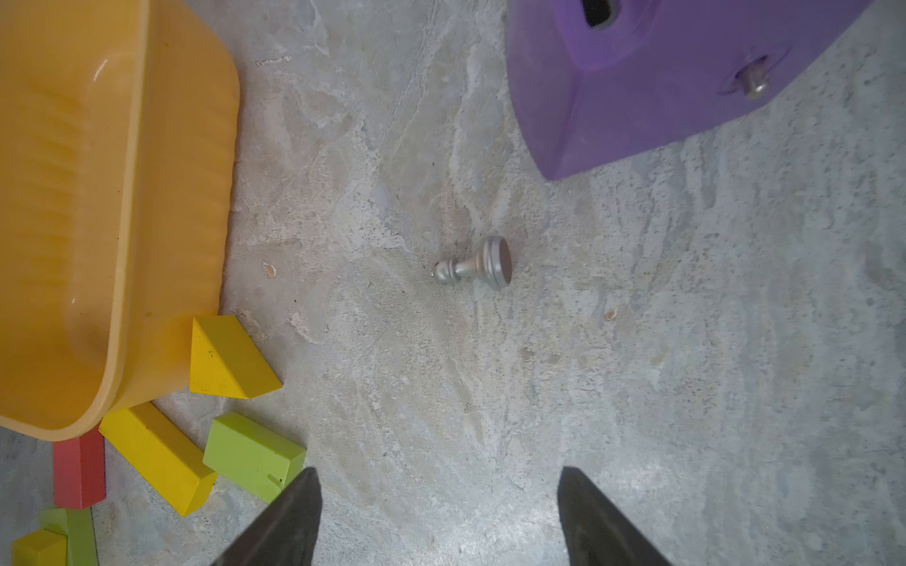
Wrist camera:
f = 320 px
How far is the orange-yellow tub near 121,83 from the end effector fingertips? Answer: ~13.7 inches
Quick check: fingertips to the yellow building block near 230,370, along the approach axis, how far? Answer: ~3.2 inches
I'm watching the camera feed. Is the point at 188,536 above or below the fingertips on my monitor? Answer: below
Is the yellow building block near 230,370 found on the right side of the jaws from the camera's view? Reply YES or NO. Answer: NO
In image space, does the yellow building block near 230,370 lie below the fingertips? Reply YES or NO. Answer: NO
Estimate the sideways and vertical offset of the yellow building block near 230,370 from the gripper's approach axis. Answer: 4.7 inches to the left; 1.1 inches down
